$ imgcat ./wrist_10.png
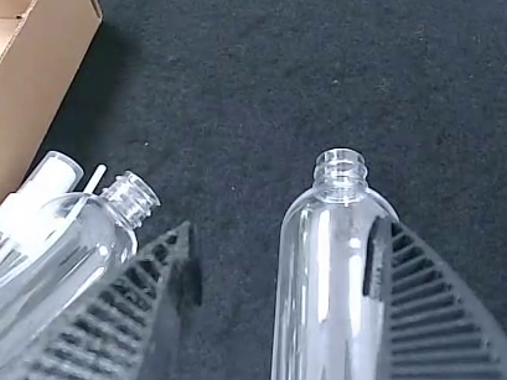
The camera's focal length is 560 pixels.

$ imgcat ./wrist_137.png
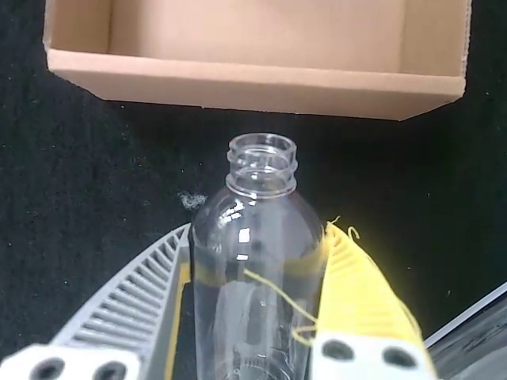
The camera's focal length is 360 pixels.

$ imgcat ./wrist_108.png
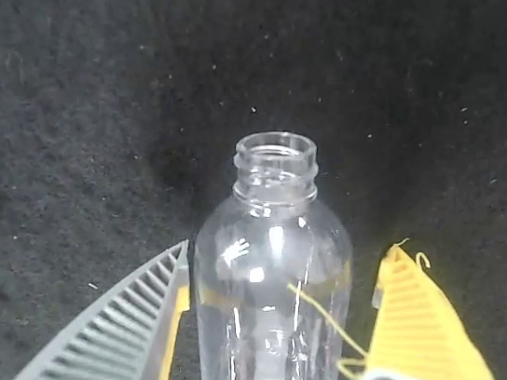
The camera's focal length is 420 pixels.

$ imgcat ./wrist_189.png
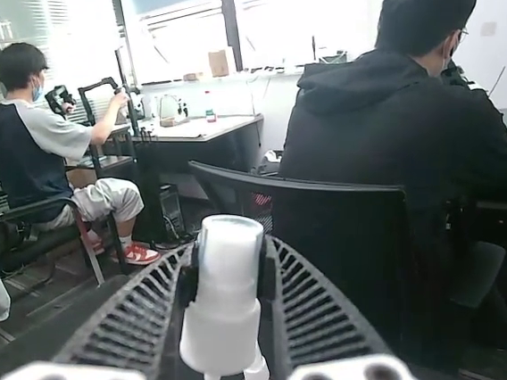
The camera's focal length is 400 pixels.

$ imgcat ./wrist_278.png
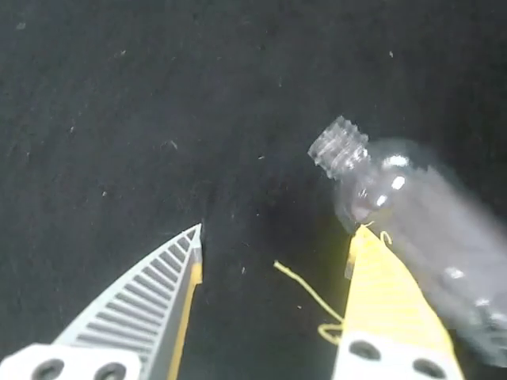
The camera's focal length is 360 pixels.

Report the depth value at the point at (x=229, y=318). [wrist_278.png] 16.9 cm.
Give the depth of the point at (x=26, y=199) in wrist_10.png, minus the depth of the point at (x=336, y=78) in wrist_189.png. -55.1 cm.
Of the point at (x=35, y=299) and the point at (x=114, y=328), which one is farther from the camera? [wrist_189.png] The point at (x=35, y=299).
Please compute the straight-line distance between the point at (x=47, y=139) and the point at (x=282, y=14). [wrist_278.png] 11.6 cm.
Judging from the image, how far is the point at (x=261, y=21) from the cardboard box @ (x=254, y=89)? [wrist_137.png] 6.4 cm.
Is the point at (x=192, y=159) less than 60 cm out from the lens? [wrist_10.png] Yes.
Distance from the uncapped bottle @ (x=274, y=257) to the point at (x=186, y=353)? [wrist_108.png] 6.7 cm.
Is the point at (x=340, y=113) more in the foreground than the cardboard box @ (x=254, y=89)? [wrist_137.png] No.
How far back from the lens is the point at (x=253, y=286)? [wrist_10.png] 21.2 cm.
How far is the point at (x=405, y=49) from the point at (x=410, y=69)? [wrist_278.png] 0.8 cm.
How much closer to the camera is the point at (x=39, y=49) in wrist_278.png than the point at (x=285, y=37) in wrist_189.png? 199.3 cm.
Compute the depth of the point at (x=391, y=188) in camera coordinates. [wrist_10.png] 22.6 cm.
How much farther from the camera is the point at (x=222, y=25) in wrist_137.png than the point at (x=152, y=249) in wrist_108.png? 6.0 cm.
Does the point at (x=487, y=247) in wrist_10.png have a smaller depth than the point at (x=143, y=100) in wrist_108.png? No.
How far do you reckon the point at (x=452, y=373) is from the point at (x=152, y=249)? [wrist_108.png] 8.8 cm.
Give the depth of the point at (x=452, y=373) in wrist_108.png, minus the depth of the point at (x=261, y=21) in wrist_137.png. -11.2 cm.
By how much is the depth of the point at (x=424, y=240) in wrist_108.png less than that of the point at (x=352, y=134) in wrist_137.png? 5.6 cm.
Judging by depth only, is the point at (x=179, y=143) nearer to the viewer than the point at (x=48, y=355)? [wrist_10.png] No.
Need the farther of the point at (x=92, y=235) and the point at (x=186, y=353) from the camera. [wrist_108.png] The point at (x=186, y=353).
